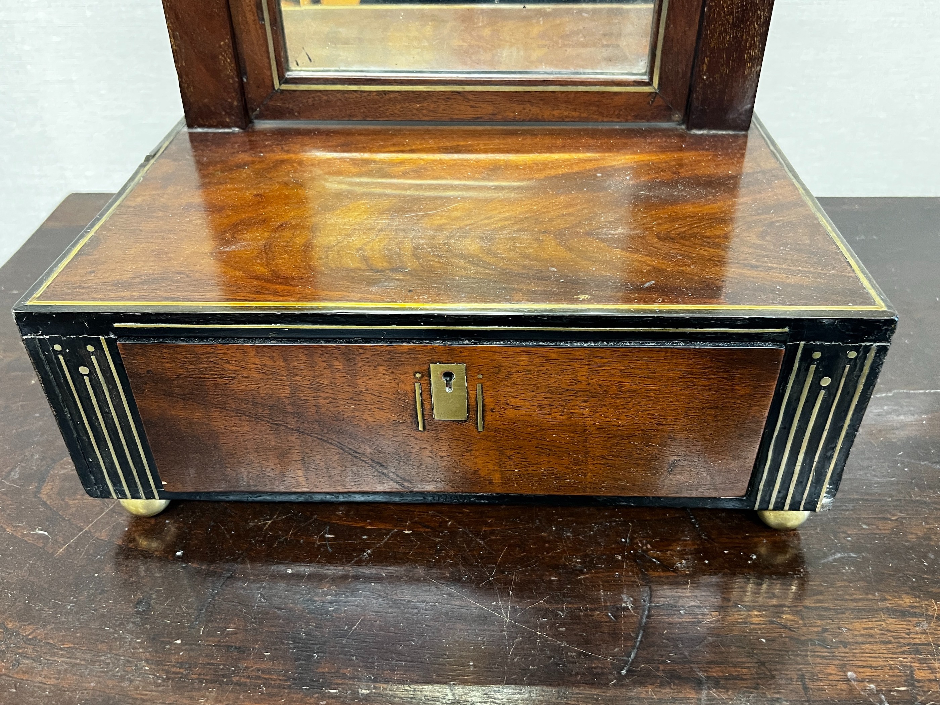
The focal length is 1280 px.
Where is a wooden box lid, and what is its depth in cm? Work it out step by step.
Location: (463, 224)
Opposite edges: (88, 230), (838, 237)
Apparent span = √((838 − 88)² + (237 − 230)²) = 750 px
Actual span ≈ 38.5 cm
Depth = focal length × actual span ÷ apparent span = 1280 × 38.5 ÷ 750 = 65.7 cm
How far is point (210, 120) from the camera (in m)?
0.76
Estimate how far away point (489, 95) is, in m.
0.76
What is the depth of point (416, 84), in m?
0.75
